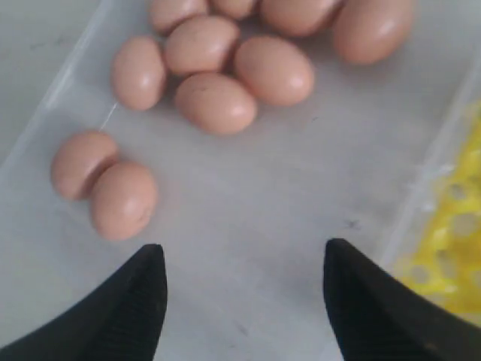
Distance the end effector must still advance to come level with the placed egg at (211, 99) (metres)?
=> Approx. 0.144 m.
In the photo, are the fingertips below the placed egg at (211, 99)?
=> Yes.
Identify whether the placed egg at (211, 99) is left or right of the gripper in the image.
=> Left!
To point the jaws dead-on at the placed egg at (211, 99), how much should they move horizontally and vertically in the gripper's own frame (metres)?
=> 0.018 m left; 0.029 m up.
